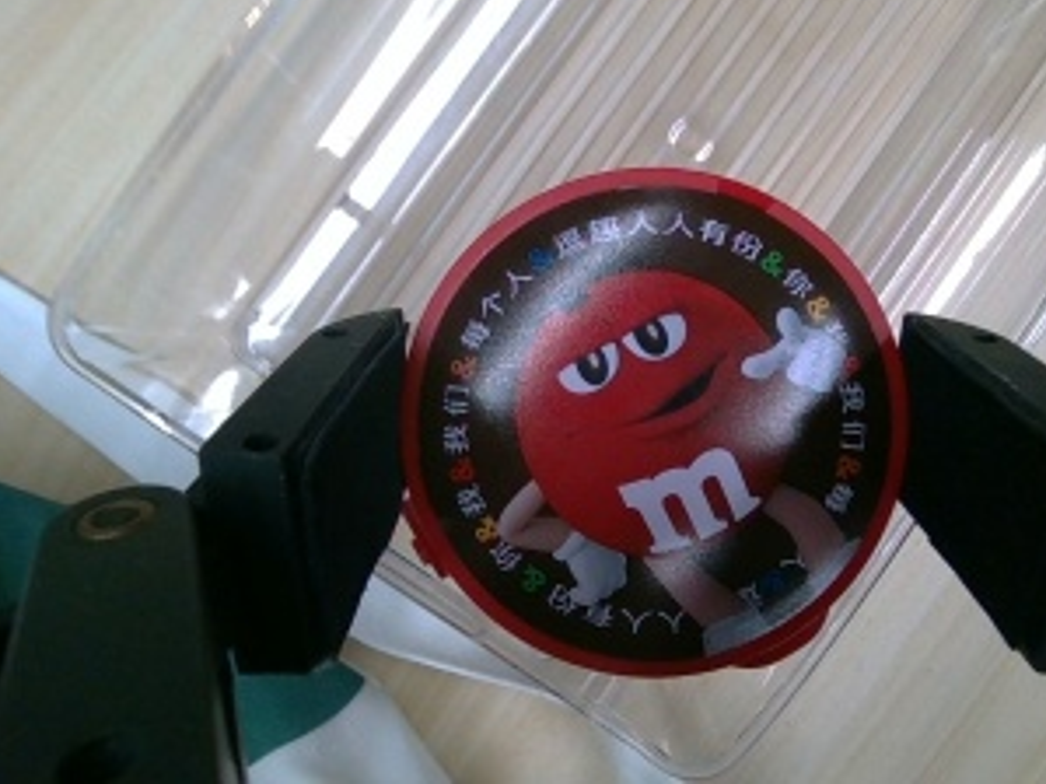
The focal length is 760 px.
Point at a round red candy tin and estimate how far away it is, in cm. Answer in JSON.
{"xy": [655, 435], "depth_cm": 8.6}
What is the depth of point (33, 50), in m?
0.22
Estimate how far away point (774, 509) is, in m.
0.09
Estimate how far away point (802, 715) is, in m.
0.23
